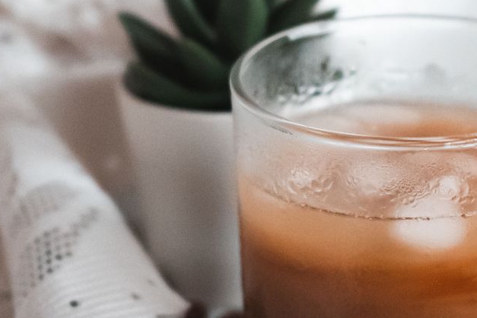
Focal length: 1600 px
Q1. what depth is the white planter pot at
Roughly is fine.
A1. Around 45 centimetres

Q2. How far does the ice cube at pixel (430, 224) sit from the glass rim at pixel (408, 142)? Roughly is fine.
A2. Around 2 centimetres

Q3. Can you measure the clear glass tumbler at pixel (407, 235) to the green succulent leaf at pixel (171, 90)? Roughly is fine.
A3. Around 12 centimetres

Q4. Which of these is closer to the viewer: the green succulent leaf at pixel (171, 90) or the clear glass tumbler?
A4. The clear glass tumbler

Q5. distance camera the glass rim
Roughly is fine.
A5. Around 34 centimetres

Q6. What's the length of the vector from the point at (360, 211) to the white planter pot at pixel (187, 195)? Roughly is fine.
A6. Around 11 centimetres

